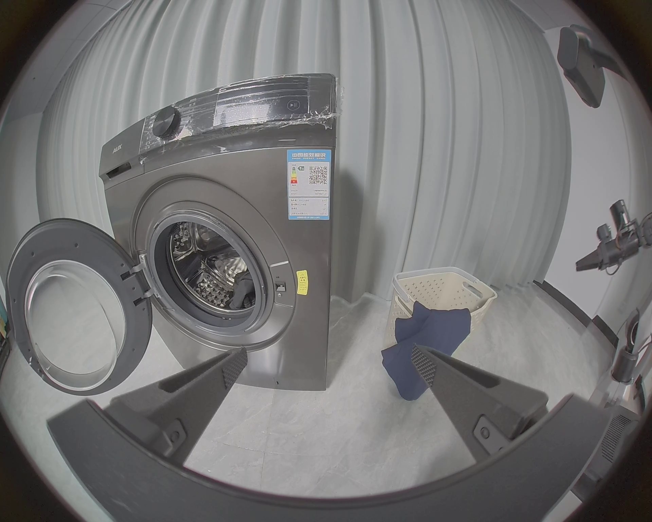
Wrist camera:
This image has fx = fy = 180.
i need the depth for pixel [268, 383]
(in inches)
20.1
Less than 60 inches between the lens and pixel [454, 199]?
Yes
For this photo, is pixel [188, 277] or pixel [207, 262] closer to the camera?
pixel [188, 277]
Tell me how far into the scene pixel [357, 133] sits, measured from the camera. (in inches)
25.6
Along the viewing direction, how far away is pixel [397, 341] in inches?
21.1
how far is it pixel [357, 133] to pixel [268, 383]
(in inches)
40.7
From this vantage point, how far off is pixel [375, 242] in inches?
37.3
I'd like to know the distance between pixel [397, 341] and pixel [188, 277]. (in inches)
30.3
